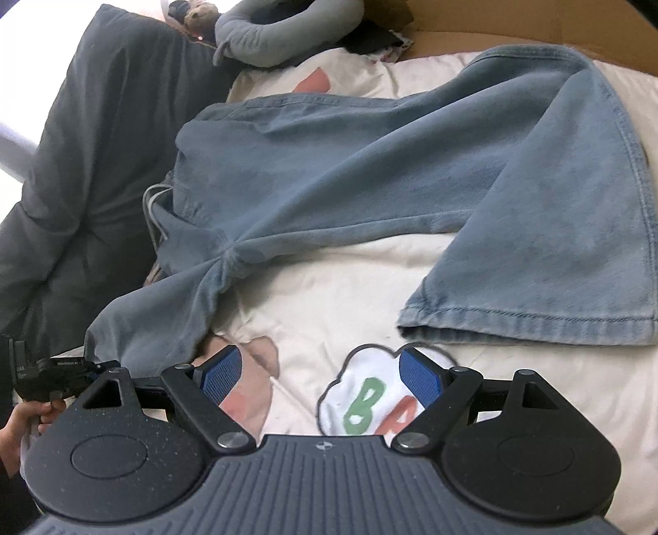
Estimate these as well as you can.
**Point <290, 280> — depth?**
Approximately 13.0 inches.

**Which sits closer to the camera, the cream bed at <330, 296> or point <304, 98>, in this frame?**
The cream bed at <330, 296>.

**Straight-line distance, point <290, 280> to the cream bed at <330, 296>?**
Approximately 2.3 inches.

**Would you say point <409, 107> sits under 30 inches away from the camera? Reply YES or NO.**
YES.

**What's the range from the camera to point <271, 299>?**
Approximately 13.2 inches.

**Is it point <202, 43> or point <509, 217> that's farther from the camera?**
Point <202, 43>.

